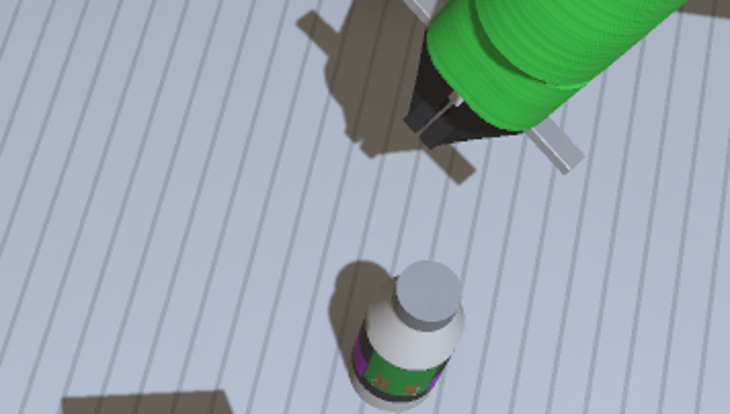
The bottle at x=407, y=337 sits 71.3 centimeters from the camera.
The distance between the lens and point x=263, y=181 is 83.5 centimeters.
A string stretched from the bottle at x=407, y=337 to point x=163, y=267 would measure 15.7 centimeters.
Depth-wise, of point x=441, y=269 and point x=429, y=197, the nearer is point x=441, y=269.
Measured from the camera, point x=538, y=11 is 61.2 centimeters away.
Measured from the camera, point x=163, y=267 is 80.5 centimeters away.
